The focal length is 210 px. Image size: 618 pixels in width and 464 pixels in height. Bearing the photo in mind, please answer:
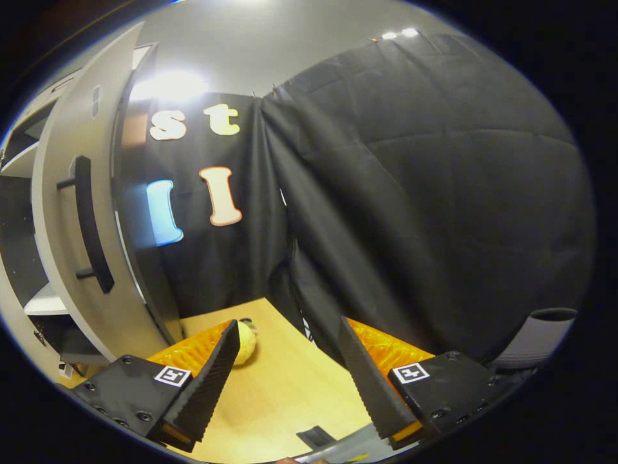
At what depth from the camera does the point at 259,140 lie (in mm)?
1036

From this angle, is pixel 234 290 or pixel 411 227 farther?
pixel 234 290

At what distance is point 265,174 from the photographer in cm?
103.6

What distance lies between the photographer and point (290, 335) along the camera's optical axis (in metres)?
0.638

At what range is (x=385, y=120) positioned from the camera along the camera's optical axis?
57.2 cm

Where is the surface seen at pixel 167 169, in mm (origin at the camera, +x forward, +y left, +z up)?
(683, 597, 311)

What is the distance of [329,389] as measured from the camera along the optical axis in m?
0.396

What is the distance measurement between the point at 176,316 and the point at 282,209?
0.760m

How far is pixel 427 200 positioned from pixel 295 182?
1.977 ft

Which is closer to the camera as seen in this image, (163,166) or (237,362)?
(237,362)

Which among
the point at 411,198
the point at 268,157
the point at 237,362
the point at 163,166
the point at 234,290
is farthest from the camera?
the point at 268,157

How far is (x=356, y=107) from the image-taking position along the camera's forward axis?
2.084 feet

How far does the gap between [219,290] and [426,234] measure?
34.14 inches

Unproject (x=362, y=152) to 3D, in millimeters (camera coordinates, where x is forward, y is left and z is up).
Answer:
(668, -199, 322)

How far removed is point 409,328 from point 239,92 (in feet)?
5.630

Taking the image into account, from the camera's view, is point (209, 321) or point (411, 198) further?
point (209, 321)

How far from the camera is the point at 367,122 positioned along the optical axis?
2.044 ft

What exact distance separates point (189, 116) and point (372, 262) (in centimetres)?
116.8

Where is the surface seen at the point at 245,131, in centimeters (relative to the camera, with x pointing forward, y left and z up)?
(99.8, 34.5, 65.9)

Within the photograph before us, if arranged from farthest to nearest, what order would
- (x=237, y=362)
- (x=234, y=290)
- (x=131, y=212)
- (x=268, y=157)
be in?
(x=268, y=157)
(x=234, y=290)
(x=237, y=362)
(x=131, y=212)

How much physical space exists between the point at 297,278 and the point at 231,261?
349 mm

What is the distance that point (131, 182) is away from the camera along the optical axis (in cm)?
31.0

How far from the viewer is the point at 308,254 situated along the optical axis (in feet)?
3.204
